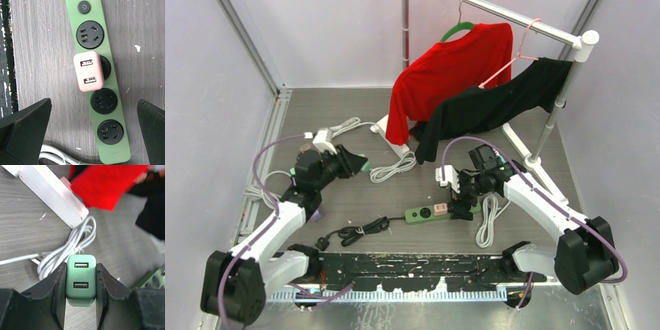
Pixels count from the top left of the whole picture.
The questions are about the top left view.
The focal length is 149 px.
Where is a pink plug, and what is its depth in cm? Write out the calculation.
Location: (88, 71)
Edge pixels: (85, 52), (93, 90)
Apparent size = sqrt((93 - 85)**2 + (90 - 52)**2) = 39 px
Actual size ~ 3.9 cm
Depth = focal length * actual size / apparent size = 149 * 3.9 / 39 = 14.9 cm
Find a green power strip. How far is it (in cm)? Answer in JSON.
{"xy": [117, 153], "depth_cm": 20.9}
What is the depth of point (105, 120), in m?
0.205
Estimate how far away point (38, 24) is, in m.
0.223
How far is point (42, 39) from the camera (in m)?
0.226
